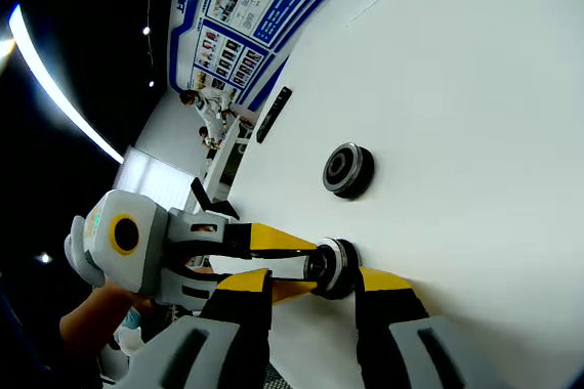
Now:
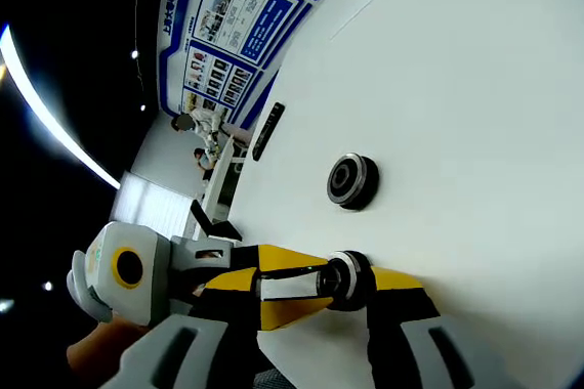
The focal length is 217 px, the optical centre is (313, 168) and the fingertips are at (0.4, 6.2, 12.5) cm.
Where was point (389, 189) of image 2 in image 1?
[383, 182]
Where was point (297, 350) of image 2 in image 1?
[281, 331]
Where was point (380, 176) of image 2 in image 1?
[375, 168]
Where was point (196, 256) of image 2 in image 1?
[191, 229]
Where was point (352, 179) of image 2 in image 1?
[347, 168]
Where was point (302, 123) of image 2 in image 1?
[307, 109]
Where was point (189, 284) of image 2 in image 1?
[182, 255]
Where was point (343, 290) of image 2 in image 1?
[327, 276]
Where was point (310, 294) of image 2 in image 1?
[297, 276]
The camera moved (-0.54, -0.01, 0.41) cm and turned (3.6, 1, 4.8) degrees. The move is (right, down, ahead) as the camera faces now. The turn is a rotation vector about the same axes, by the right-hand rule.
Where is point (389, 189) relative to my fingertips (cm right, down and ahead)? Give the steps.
Match in image 1: (383, 182)
Lens distortion: small
Corrected for the turn = (383, 182) rotated by (-3.6, -1, -4.8) degrees = (381, 190)
Shift in x = 381 − 389 = -8 px, too small to triangulate
Depth ≈ 14.5 cm
Right of the camera ≈ 5.3 cm
Down from the camera ≈ 1.5 cm
Offset = (right, down, depth) − fingertips = (5.3, 1.5, 14.5) − (0.4, 6.2, 12.5) = (4.9, -4.7, 2.0) cm
If I closed now, would that point be between the fingertips? no
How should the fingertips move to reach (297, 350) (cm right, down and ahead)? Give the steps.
Match in image 1: (281, 331)
Lens distortion: too large to triangulate
Depth ≈ 14.7 cm
Right of the camera ≈ -1.5 cm
Down from the camera ≈ 16.7 cm
Offset = (right, down, depth) − fingertips = (-1.5, 16.7, 14.7) − (0.4, 6.2, 12.5) = (-1.9, 10.5, 2.2) cm
If I closed now, would that point be between the fingertips? no
